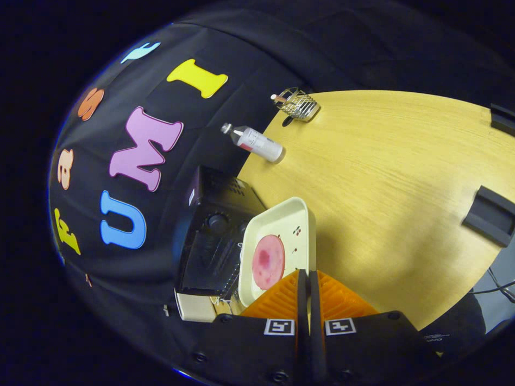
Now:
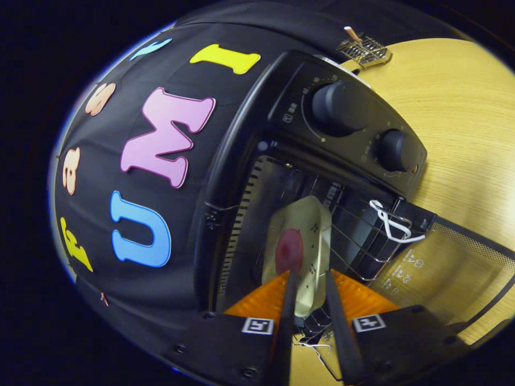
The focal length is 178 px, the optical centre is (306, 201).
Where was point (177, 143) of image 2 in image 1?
[153, 158]
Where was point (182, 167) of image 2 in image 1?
[157, 177]
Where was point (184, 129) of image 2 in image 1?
[159, 148]
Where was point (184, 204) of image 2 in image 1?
[157, 203]
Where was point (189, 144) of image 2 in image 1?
[162, 160]
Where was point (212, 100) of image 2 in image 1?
[181, 124]
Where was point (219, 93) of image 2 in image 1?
[187, 115]
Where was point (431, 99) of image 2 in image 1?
[304, 177]
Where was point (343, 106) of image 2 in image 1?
[214, 222]
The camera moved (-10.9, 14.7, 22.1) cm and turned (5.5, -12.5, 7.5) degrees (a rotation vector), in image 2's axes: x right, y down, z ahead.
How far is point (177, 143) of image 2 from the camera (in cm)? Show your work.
Same point in image 1: (153, 158)
Lens distortion: too large to triangulate
Depth ~ 44.7 cm
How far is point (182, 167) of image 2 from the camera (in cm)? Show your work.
Same point in image 1: (157, 177)
Lens distortion: too large to triangulate
Depth ~ 47.6 cm
